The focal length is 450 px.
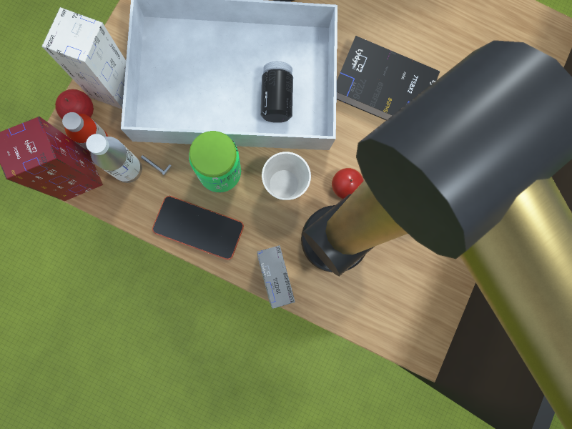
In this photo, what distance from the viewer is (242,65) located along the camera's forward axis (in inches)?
35.12

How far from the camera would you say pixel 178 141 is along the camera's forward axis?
0.855 metres

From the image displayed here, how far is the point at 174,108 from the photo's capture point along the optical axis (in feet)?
2.860

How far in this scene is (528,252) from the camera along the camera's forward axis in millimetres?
266

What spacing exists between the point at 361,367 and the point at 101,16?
174.4 centimetres

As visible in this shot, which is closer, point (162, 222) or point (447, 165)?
point (447, 165)

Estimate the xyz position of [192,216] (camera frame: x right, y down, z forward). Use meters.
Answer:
(-0.175, 0.003, 0.841)

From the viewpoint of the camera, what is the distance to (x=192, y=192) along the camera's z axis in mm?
856

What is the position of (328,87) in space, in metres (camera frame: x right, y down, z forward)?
(0.084, -0.251, 0.890)

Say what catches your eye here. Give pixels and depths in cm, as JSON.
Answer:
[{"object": "cup", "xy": [286, 176], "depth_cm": 86.7}, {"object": "jar", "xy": [277, 92], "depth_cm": 82.6}, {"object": "box", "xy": [46, 160], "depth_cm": 64.9}, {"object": "book", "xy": [381, 79], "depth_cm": 87.5}]

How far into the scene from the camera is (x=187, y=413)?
1658 mm

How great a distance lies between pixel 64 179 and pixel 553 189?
70.3 centimetres

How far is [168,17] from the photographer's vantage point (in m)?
0.893

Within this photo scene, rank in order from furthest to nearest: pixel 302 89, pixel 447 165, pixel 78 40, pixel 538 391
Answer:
pixel 302 89, pixel 78 40, pixel 538 391, pixel 447 165

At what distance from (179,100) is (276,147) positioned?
0.210 metres

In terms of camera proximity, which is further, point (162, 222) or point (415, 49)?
point (415, 49)

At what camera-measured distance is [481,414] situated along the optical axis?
25.95 inches

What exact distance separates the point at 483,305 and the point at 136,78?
76.6cm
